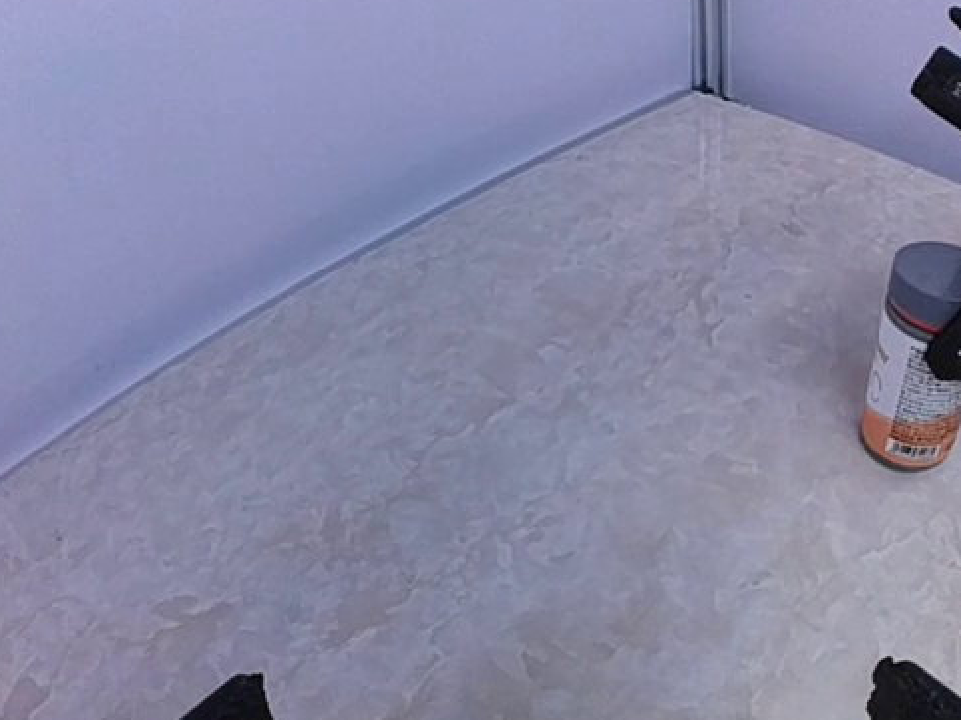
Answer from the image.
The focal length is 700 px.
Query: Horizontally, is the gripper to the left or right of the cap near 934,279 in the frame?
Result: Left.
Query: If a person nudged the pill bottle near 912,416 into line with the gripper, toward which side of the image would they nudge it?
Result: Left.
